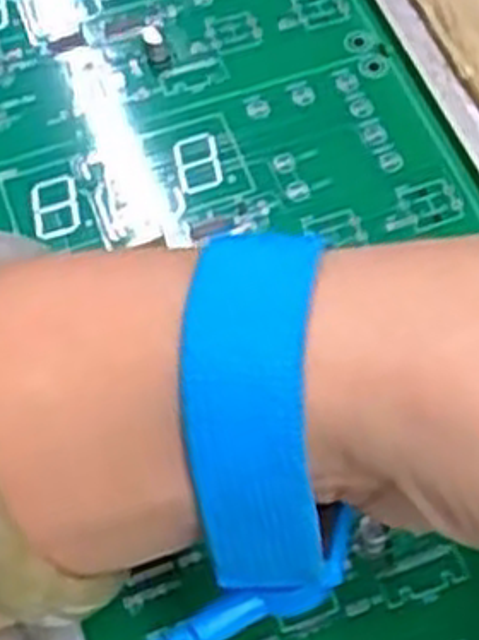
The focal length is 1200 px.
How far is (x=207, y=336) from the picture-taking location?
0.182 m

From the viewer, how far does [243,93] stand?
32.5 cm

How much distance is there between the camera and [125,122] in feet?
1.060

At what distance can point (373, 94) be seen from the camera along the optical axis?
32.4 cm

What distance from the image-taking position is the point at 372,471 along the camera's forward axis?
18.5 cm

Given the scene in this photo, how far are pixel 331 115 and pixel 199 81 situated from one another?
0.038m

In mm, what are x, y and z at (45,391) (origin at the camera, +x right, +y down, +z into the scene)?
(-30, 11, 192)

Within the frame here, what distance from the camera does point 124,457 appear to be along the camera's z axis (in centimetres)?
19.4

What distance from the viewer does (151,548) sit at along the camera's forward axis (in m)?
0.211

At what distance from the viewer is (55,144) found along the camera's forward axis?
0.318m

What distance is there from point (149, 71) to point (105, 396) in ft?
0.525

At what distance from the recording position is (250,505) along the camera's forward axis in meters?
0.191

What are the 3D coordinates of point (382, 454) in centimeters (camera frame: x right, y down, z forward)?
(2.1, 2.0, 17.9)

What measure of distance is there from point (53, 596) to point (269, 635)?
0.191ft

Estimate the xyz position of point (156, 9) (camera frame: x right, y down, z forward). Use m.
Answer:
(-0.024, -0.089, 0.343)
